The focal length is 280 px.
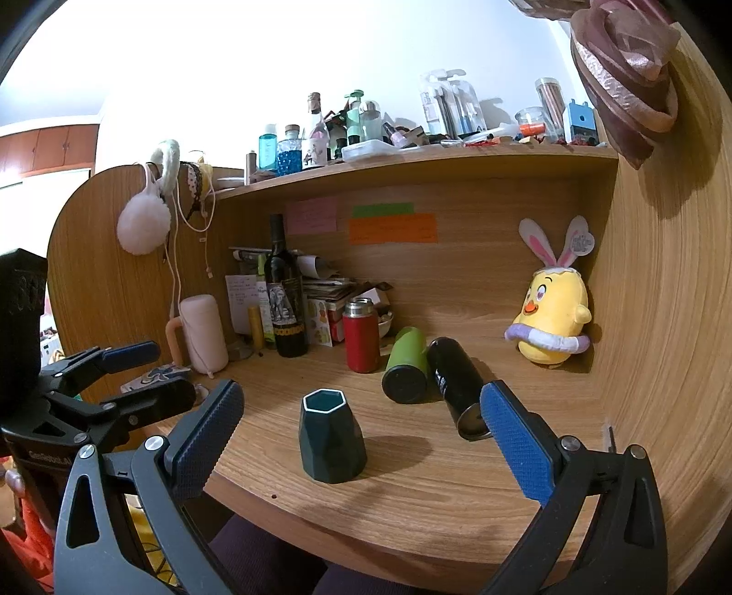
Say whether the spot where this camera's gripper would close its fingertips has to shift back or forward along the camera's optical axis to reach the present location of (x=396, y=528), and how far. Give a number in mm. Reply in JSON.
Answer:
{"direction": "forward", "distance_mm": 67}

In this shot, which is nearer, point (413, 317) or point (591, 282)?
point (591, 282)

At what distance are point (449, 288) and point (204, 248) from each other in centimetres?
56.4

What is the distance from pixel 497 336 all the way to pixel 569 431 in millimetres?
331

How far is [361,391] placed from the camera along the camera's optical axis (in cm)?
44.7

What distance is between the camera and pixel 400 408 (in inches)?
15.39

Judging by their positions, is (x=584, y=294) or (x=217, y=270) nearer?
(x=584, y=294)

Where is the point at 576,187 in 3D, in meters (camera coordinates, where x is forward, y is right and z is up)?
(0.415, 0.445, 0.240)

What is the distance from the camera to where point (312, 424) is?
0.830 feet

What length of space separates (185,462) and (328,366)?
0.484 meters

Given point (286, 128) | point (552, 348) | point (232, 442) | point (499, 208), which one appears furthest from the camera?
point (499, 208)

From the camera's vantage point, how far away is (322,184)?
49.6 centimetres

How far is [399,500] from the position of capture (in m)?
0.231

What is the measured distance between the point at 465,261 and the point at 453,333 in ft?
0.558

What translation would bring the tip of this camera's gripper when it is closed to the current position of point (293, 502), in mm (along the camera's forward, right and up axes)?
(102, -69, -167)

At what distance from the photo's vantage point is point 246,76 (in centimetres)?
66.9

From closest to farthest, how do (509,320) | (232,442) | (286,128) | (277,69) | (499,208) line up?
(232,442) < (286,128) < (499,208) < (509,320) < (277,69)

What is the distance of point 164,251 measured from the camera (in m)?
0.473

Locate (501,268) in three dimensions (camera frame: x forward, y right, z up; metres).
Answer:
(0.546, 0.301, 0.075)

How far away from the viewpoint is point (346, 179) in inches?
18.50

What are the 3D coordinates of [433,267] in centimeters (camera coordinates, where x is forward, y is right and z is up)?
(60.8, 16.2, 8.1)

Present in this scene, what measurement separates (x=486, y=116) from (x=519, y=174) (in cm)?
17.5

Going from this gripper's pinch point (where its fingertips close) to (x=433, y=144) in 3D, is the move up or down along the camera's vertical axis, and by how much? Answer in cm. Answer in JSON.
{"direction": "up", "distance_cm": 26.4}

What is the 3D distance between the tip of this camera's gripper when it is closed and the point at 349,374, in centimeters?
38.6

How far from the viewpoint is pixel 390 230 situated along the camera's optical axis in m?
0.624

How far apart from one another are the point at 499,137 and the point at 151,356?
465 mm

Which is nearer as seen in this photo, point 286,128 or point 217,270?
point 286,128
